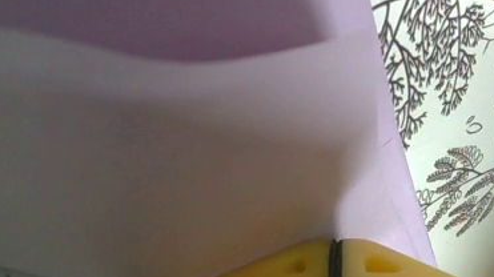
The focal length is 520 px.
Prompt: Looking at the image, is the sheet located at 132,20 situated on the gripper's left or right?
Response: Left, as far as I can tell.

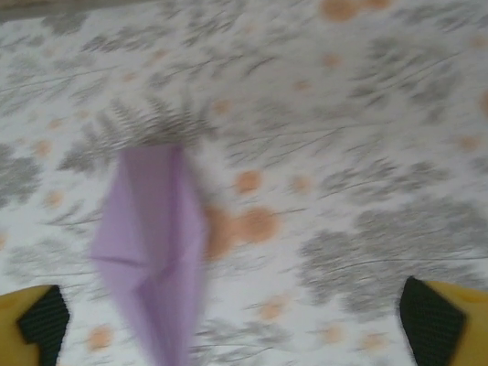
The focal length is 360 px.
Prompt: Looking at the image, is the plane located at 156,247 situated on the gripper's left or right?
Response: Left, as far as I can tell.

